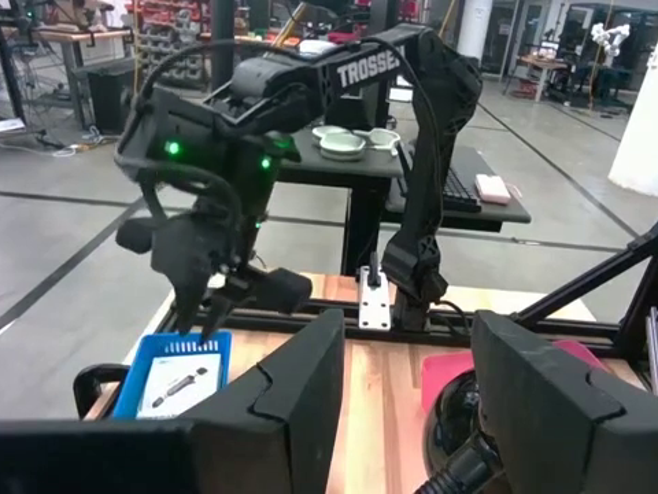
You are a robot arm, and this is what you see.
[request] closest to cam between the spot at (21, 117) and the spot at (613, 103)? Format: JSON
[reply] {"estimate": "spot at (21, 117)"}
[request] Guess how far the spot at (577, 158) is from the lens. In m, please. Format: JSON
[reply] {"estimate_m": 4.45}
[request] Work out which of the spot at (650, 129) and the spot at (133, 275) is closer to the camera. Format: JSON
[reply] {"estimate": "spot at (133, 275)"}
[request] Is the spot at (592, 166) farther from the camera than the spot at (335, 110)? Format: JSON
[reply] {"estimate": true}
